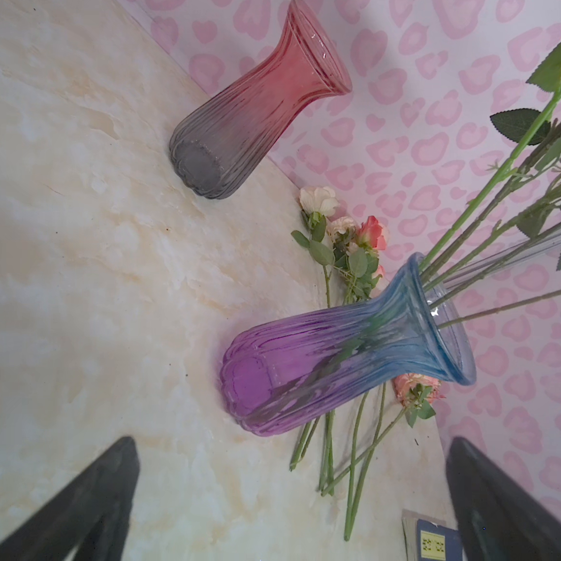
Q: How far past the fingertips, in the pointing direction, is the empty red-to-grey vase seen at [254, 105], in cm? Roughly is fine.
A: roughly 33 cm
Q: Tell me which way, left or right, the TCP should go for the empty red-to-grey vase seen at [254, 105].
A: left
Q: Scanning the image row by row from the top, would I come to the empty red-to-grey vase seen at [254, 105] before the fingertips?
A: yes
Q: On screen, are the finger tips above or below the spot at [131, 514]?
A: above
